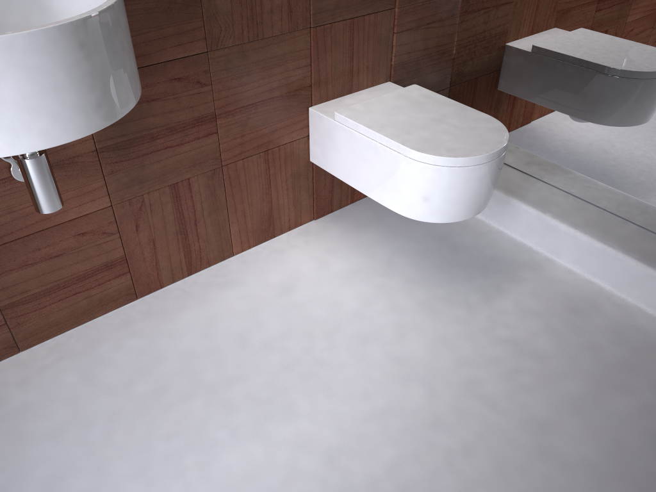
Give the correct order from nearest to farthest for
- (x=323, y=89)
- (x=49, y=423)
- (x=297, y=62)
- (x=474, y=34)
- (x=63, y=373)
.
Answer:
(x=49, y=423) → (x=63, y=373) → (x=297, y=62) → (x=323, y=89) → (x=474, y=34)

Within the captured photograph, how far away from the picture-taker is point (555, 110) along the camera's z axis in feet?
5.72

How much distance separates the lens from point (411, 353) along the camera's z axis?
1450mm

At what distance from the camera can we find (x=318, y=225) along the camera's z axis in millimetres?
1902

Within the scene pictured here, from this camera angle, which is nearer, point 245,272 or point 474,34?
point 245,272

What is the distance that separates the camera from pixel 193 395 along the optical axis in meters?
1.35

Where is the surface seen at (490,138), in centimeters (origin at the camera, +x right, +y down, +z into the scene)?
(42, -28, 146)

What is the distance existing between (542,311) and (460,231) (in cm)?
41

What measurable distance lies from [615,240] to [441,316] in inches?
21.8

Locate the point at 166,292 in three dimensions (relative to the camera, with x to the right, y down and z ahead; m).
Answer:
(-0.47, 0.13, 1.64)

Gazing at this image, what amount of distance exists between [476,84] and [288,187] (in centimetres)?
75

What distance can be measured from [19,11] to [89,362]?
32.4 inches

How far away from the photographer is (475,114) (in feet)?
5.14

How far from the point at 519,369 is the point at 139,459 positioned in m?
0.91

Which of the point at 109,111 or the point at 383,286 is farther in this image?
the point at 383,286

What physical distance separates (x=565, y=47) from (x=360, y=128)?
66 centimetres

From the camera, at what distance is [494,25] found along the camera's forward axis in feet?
5.90

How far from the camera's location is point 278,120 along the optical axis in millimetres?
1626

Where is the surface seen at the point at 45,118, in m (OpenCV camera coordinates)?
(-0.41, -0.18, 0.82)

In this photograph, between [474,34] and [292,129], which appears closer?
[292,129]

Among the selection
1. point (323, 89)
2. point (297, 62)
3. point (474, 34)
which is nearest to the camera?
point (297, 62)

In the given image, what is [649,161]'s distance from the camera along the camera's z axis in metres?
1.58

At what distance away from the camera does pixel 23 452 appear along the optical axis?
1.23 m
